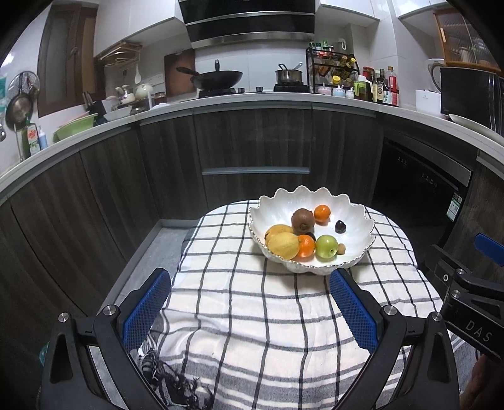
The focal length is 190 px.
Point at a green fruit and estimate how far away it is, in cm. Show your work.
Pixel: (326, 245)
Opposite edges: (326, 234), (326, 259)
Apparent size = 259 - 234 = 25 px
Actual size ≈ 4.9 cm
Distance = focal length × actual size / apparent size = 190 × 4.9 / 25 = 37.2 cm
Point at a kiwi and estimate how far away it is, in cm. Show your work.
Pixel: (303, 219)
Opposite edges: (291, 225), (313, 216)
Apparent size = √((313 - 291)² + (225 - 216)²) = 24 px
Actual size ≈ 5.6 cm
Distance = focal length × actual size / apparent size = 190 × 5.6 / 24 = 44.3 cm
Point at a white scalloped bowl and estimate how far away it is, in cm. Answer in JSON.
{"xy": [277, 209], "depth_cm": 50.0}
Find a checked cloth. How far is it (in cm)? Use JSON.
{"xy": [263, 335], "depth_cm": 25.9}
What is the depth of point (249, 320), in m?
0.283
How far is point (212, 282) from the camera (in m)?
0.354
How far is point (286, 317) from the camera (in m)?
0.285
